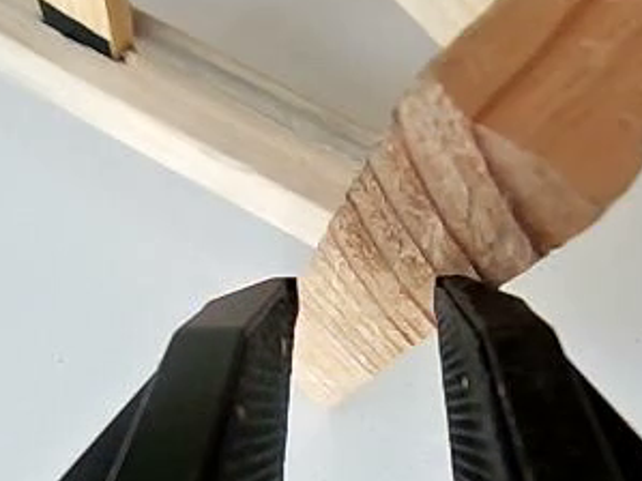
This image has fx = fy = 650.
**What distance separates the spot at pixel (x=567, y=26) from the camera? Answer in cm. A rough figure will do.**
8 cm

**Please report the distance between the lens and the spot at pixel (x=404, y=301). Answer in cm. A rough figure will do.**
11 cm

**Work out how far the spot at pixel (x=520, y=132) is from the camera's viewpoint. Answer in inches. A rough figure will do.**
3 in

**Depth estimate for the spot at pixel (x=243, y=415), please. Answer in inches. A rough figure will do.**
3 in

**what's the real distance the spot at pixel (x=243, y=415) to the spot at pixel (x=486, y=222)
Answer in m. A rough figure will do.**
0.04 m

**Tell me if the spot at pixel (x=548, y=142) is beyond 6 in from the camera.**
no

